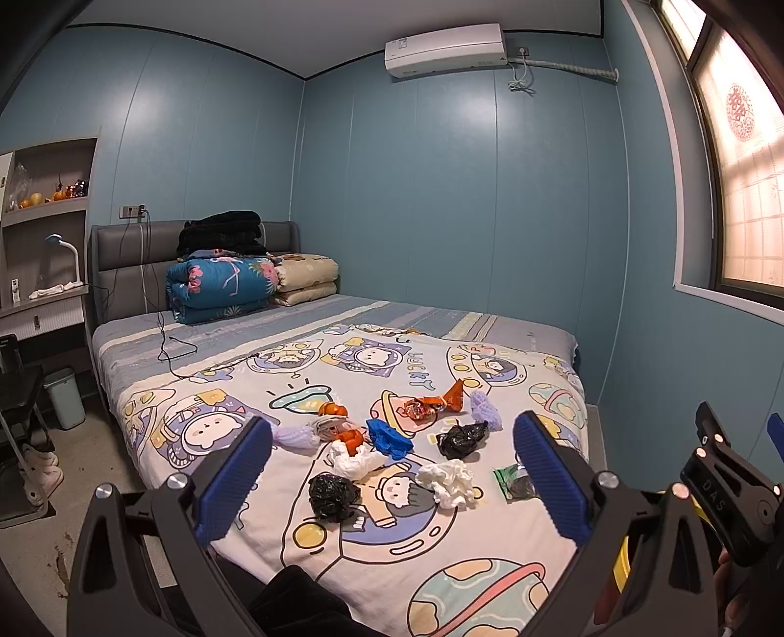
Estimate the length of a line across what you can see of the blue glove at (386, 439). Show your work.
Actual size: about 9.1 cm
Opposite edges: (367, 426), (407, 454)
Size in the image = sqrt((407 - 367)^2 + (454 - 426)^2) = 49 px
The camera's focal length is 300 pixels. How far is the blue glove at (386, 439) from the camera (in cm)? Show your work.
Distance = focal length * actual size / size in the image = 300 * 9.1 / 49 = 55.7 cm
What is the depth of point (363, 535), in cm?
32.3
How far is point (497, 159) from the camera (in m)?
1.608
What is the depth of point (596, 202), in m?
1.360
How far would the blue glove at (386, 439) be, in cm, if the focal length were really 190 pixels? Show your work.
Distance = focal length * actual size / size in the image = 190 * 9.1 / 49 = 35.3 cm
